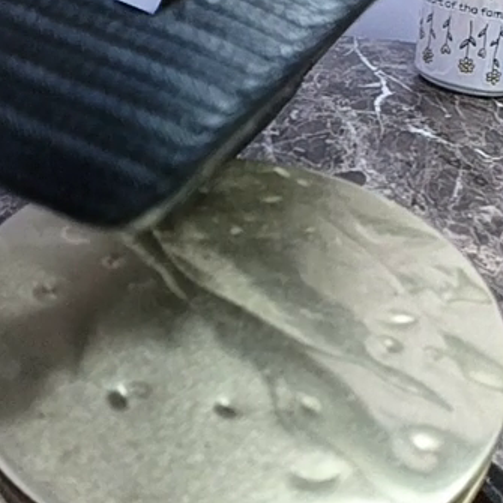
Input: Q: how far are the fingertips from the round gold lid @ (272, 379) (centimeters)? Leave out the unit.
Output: 4.7
